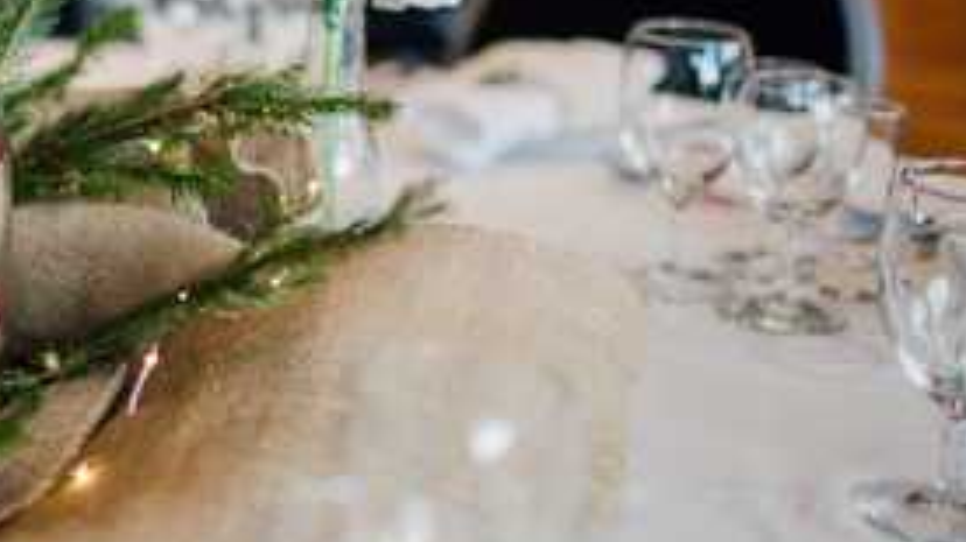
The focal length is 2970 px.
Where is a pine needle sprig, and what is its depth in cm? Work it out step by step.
Location: (169, 134)
Opposite edges: (15, 173), (386, 103)
Size in pixels = √((386 - 15)² + (173 - 103)²) = 378 px
Physical size ≈ 19.5 cm
Depth = focal length · physical size / size in pixels = 2970 · 19.5 / 378 = 153.2 cm
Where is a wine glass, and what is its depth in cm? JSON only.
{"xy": [936, 319], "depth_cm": 135.5}
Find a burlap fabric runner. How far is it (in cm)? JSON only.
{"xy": [22, 501], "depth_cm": 129.9}
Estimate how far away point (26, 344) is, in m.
1.482
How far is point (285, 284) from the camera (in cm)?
139.2
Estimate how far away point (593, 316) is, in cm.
140.2
